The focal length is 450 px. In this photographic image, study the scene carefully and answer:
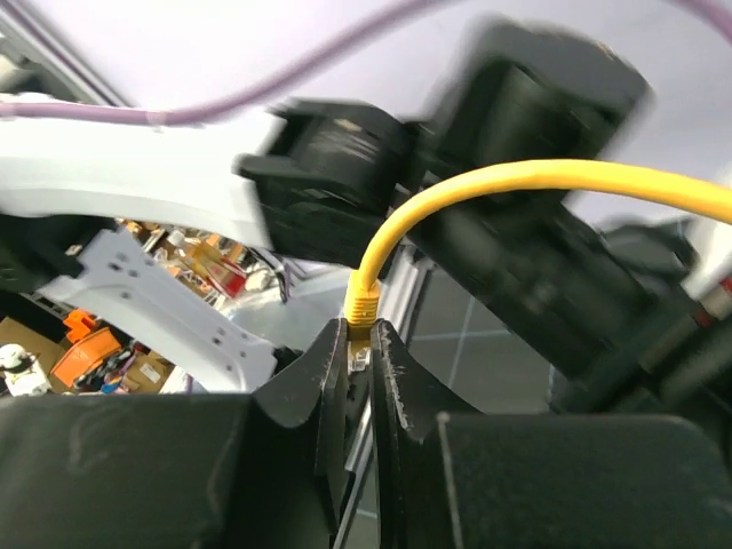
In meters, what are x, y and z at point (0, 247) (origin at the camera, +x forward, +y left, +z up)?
(0.281, 0.233, 0.017)

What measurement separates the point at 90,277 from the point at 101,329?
2.510 meters

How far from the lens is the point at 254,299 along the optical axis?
0.937m

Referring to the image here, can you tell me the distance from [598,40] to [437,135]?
0.311m

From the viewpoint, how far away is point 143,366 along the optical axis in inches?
93.98

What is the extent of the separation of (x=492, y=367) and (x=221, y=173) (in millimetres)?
352

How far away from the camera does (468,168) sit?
19.2 centimetres

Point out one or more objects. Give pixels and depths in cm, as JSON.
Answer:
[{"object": "yellow plug", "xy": [364, 305], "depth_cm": 13.7}]

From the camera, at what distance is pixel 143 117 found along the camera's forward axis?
0.818 ft

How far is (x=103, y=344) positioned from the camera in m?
2.417

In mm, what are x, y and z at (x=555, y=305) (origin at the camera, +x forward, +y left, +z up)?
(200, -84, -14)

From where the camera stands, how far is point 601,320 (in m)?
0.193

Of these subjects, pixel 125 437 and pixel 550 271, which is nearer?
pixel 125 437

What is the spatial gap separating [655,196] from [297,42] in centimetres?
49.9

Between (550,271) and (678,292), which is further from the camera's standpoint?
(550,271)

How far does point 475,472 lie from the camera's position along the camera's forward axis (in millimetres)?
33

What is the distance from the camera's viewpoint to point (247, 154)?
0.713ft
